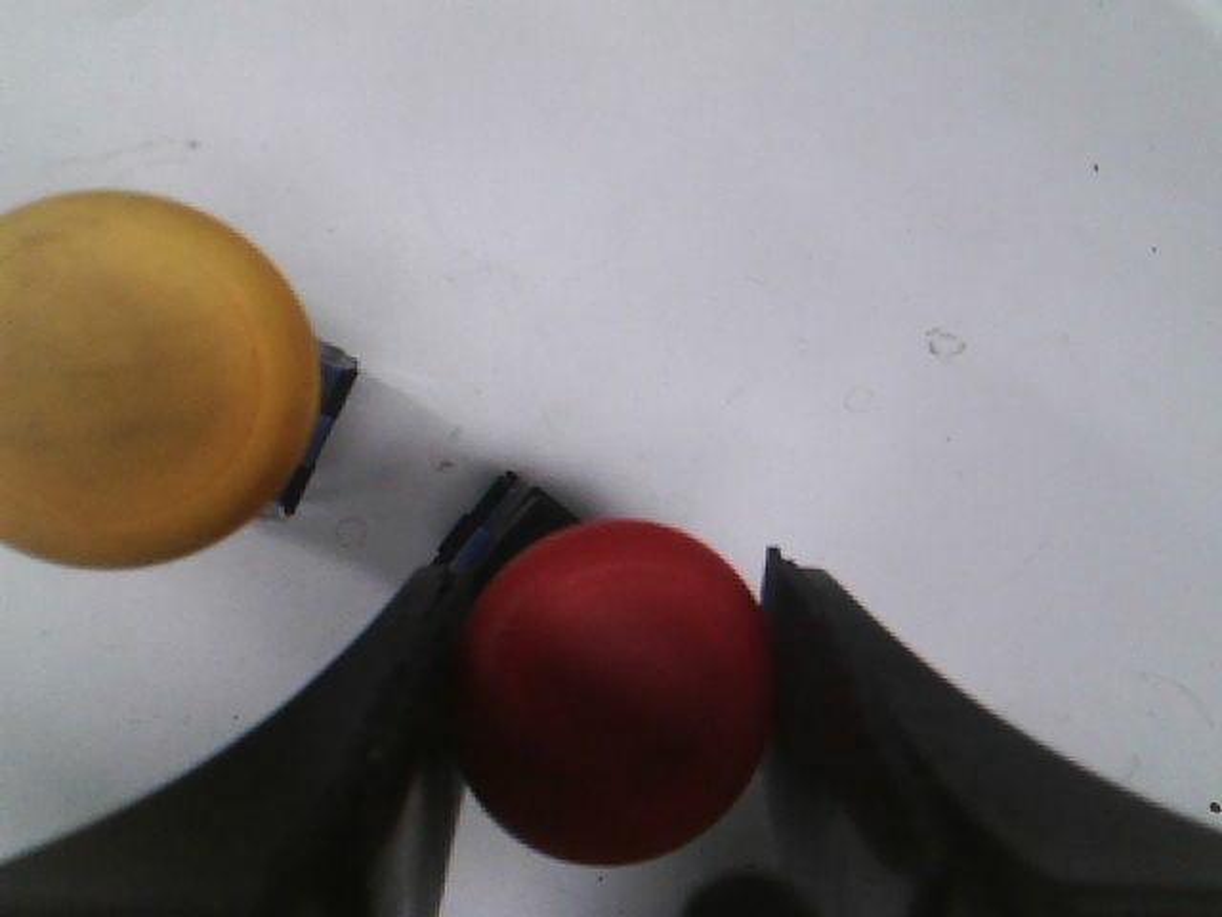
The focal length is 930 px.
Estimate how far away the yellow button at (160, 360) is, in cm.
9.6
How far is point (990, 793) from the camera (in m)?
0.072
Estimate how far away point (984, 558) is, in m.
0.205
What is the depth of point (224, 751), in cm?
7.8
